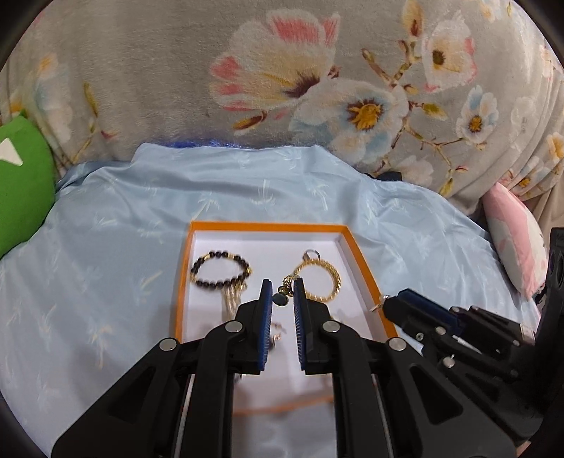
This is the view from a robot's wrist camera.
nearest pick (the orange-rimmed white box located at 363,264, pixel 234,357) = pixel 234,357
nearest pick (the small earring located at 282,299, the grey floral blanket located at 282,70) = the small earring
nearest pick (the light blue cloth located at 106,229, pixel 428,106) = the light blue cloth located at 106,229
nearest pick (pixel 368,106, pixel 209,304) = pixel 209,304
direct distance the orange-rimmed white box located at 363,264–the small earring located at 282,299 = 0.158 metres
